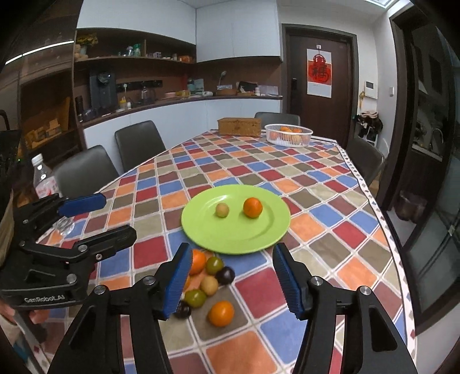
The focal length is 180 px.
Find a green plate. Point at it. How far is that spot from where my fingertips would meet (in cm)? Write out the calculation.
Where the fingertips would meet: at (234, 247), depth ≈ 12.9 cm
Green plate: at (235, 234), depth ≈ 32.4 cm
Ahead = object depth - fingertip depth = 32.4 - 12.9 = 19.5 cm
Right of the fingertips ≈ 0.4 cm
Down from the fingertips ≈ 3.0 cm
Straight-line distance = √(ahead² + right² + down²) = √(19.5² + 0.4² + 3.0²) = 19.7 cm
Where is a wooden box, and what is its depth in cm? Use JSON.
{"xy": [229, 126], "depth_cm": 98.7}
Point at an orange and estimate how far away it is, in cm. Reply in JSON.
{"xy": [221, 314], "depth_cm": 17.7}
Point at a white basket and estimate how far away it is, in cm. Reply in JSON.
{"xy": [280, 138], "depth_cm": 83.1}
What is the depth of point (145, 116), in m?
1.164
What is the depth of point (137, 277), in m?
0.240
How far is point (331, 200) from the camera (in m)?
0.414
